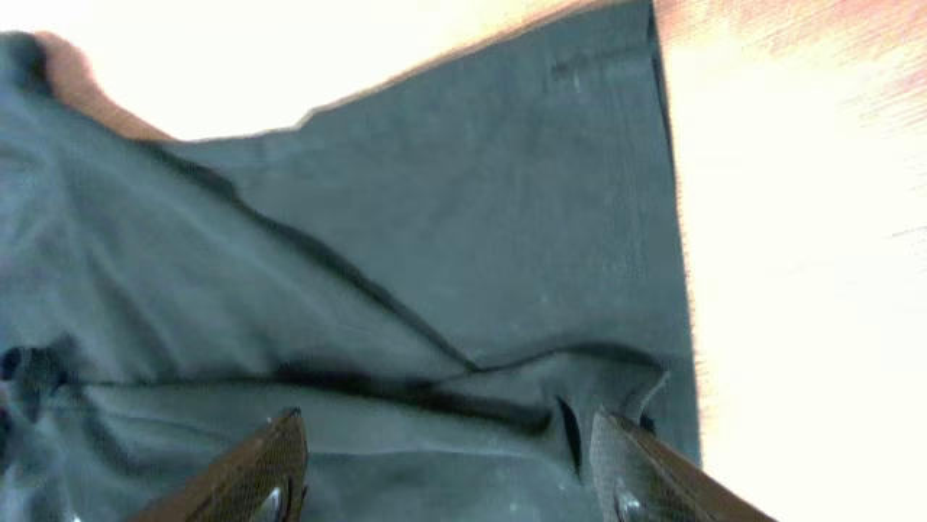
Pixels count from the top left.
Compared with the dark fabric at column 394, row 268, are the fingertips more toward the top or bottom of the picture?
Bottom.
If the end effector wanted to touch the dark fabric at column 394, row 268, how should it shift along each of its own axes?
Left 3.5 cm, down 3.7 cm, forward 15.2 cm.
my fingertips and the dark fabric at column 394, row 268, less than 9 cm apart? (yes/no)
No.
